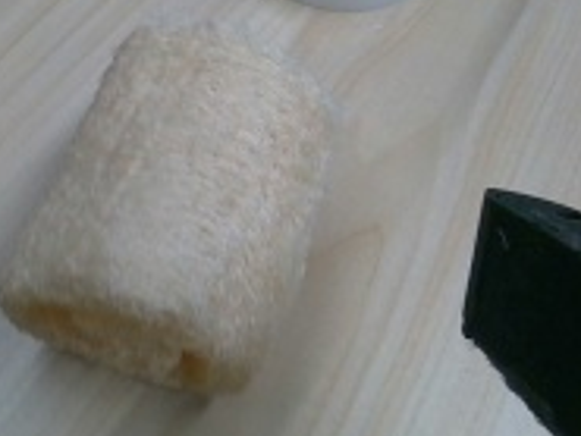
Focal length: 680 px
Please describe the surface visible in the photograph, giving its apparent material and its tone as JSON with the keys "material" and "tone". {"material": "wood or wood-effect", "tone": "light"}
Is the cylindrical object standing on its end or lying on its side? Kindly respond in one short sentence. It is lying on its side.
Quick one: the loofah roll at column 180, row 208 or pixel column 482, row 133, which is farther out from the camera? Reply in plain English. My answer is pixel column 482, row 133.
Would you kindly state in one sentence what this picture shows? The picture shows a pale, fibrous, loofah-like cylinder on a light wood-grain surface, with a dark gripper part at the right and a small portion of a pale object at the top edge.
